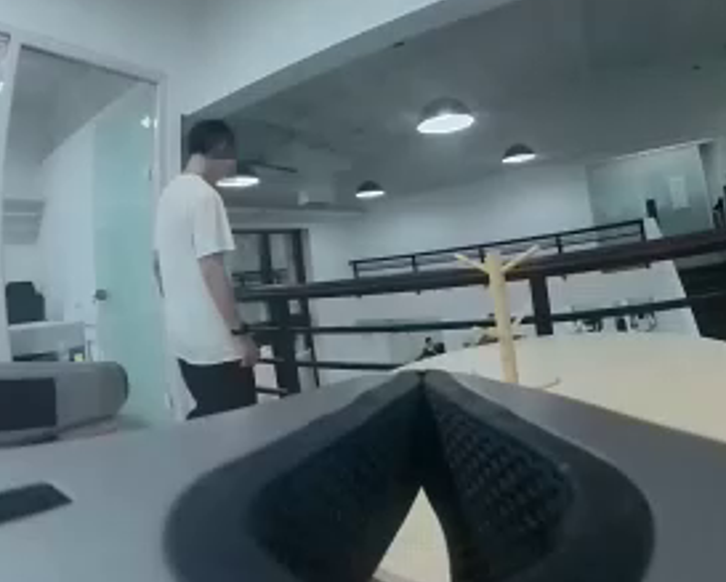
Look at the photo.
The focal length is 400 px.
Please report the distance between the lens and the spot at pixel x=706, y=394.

0.60m

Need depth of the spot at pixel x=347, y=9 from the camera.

1.63m

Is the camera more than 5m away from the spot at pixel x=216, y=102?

No

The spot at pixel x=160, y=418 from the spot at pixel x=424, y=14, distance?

2.80m

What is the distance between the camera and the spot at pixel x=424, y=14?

1.46m

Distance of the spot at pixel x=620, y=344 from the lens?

0.99m

